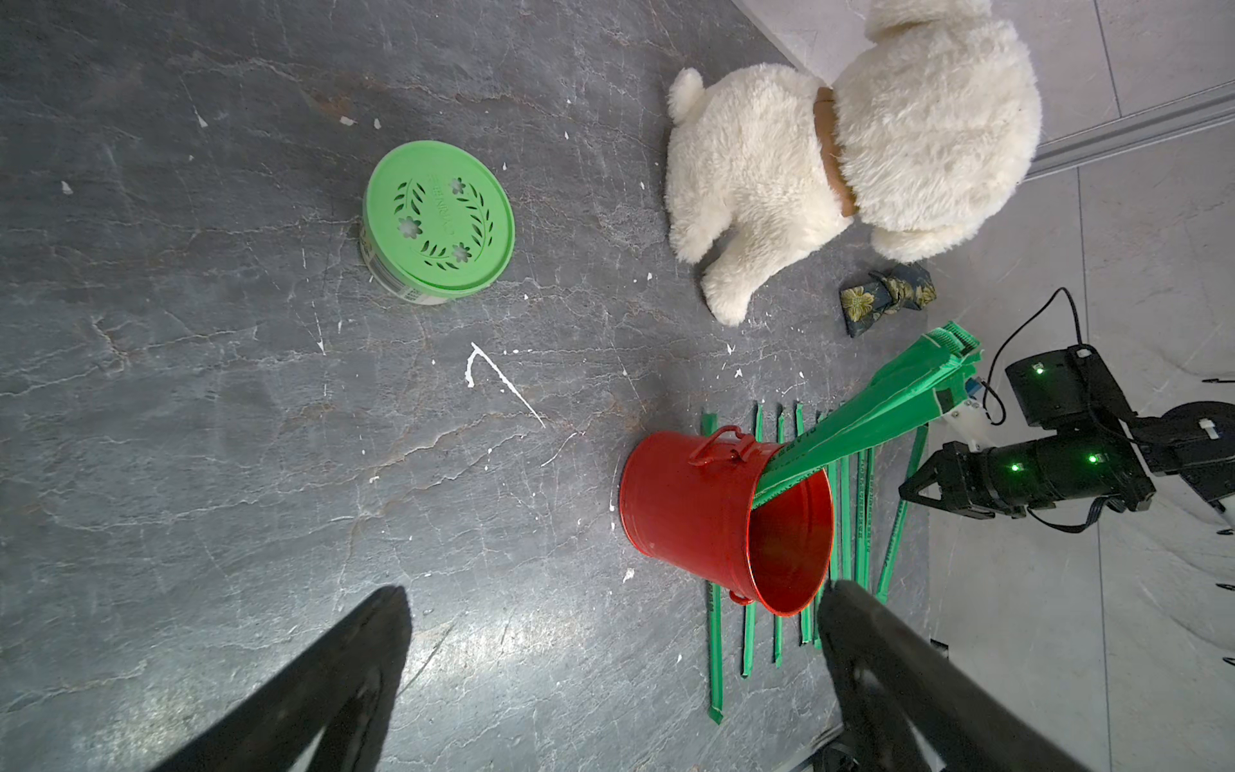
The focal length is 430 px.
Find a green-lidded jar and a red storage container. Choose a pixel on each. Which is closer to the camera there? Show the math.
Green-lidded jar: pixel (438, 220), depth ≈ 20.2 cm
Red storage container: pixel (695, 508), depth ≈ 25.8 cm
Comparison: 20.2 < 25.8
Closer: green-lidded jar
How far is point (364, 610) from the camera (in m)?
0.083
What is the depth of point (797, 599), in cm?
26.1
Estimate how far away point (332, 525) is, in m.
0.213
